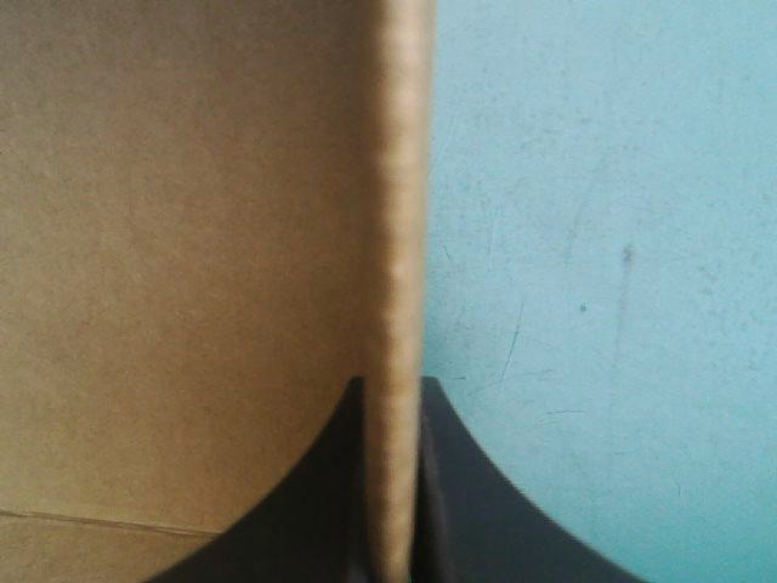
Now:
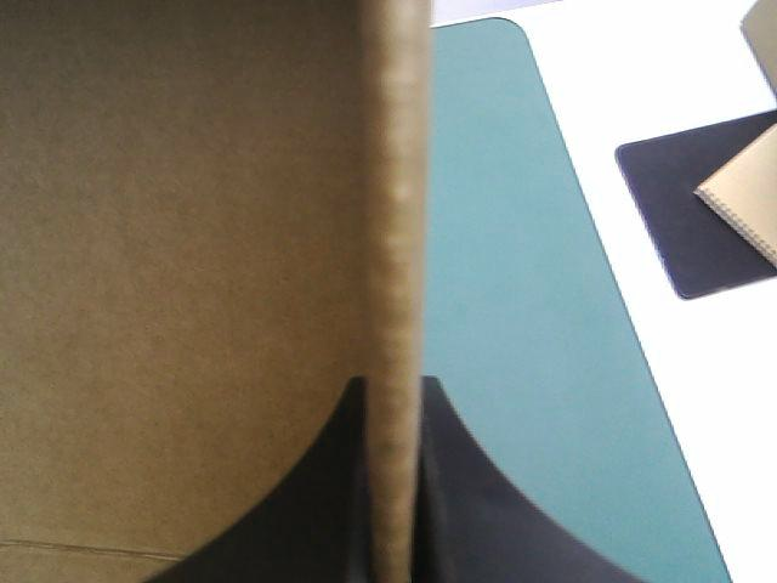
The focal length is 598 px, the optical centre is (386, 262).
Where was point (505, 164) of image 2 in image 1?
out of view
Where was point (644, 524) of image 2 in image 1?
out of view
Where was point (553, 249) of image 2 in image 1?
out of view
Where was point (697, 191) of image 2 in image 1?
out of view
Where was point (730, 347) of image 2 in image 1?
out of view
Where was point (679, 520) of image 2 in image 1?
out of view
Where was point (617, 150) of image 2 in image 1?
out of view
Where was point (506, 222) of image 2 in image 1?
out of view
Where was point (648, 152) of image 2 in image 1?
out of view
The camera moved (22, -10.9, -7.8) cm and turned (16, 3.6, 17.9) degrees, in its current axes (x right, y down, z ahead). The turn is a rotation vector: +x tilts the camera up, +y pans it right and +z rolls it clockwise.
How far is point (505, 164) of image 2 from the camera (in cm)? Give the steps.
Match in image 1: out of view, so can't triangulate
Depth by eye: about 49.5 cm
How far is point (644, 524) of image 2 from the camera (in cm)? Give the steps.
Match in image 1: out of view, so can't triangulate
Depth by eye: about 39.6 cm
